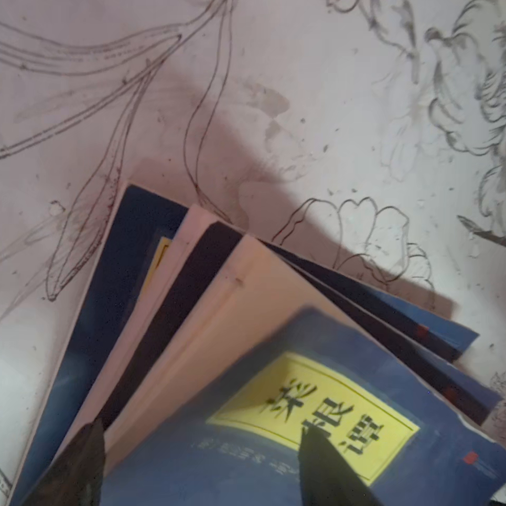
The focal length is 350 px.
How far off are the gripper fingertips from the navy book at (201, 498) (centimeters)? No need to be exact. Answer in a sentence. The navy book at (201, 498) lies roughly 4 cm from the fingertips.
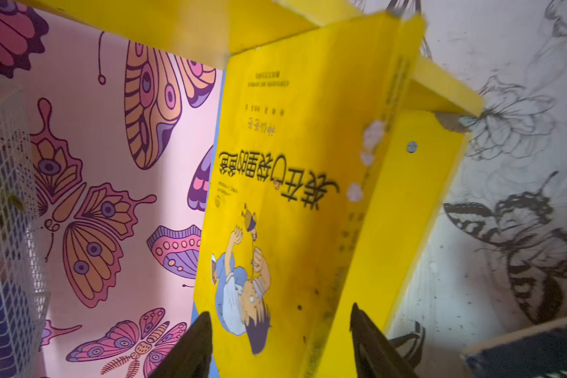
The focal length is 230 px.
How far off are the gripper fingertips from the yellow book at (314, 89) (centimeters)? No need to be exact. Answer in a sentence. The yellow book at (314, 89) lies roughly 9 cm from the fingertips.
